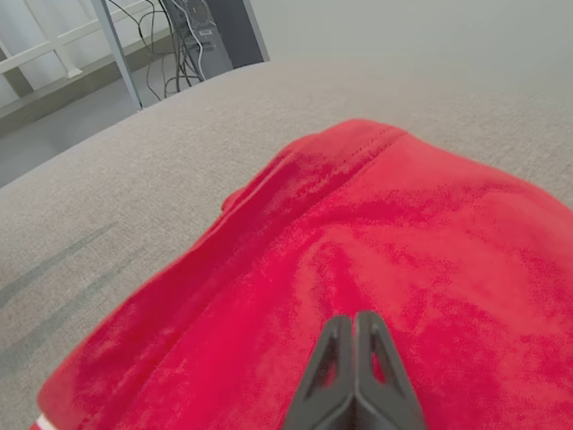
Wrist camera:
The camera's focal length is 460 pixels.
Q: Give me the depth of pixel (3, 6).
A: ~188.8cm
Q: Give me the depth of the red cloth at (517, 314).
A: ~10.9cm
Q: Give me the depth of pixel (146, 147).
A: ~40.0cm
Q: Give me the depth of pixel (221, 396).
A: ~11.5cm
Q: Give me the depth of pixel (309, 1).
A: ~86.6cm
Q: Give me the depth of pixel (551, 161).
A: ~21.3cm
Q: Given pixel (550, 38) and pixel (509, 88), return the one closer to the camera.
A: pixel (509, 88)
